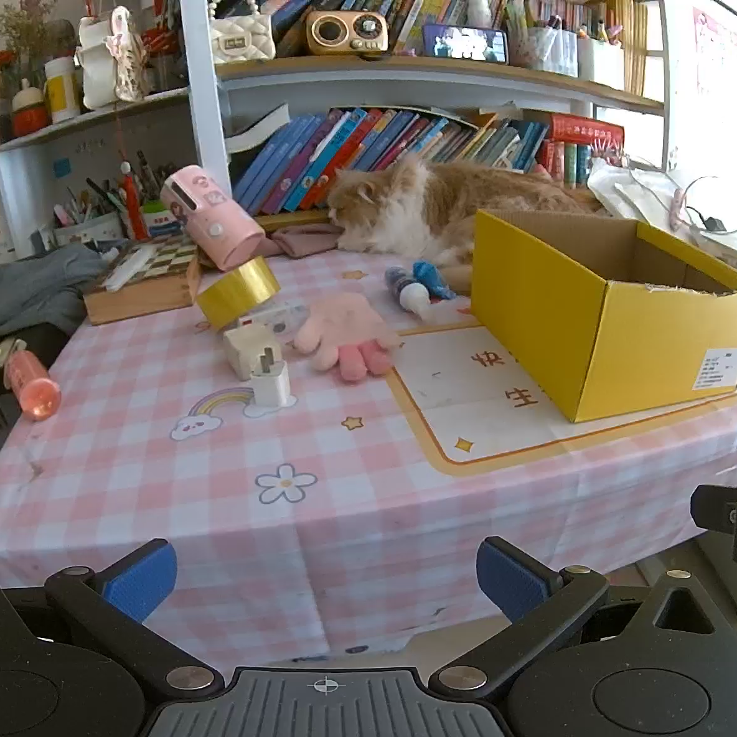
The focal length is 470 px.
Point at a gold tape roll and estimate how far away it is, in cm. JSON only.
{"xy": [239, 291], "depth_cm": 43.8}
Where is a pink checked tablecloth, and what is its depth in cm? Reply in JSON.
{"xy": [177, 474], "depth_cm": 32.0}
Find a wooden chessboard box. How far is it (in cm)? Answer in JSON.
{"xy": [146, 284], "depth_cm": 53.6}
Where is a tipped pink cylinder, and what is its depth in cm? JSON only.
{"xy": [211, 215], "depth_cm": 59.8}
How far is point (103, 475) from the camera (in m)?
0.323
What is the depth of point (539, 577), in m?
0.100
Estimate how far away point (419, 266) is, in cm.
51.8
